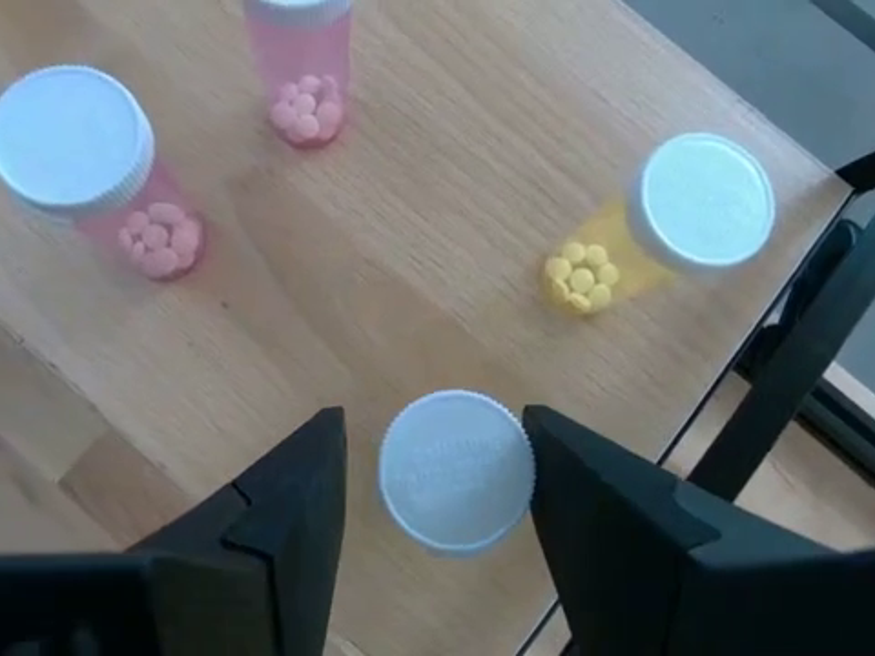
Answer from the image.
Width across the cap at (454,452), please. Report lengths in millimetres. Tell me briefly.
The cap at (454,452) is roughly 24 millimetres across.
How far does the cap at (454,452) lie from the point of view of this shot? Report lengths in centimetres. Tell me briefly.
The camera is separated from the cap at (454,452) by 9.4 centimetres.
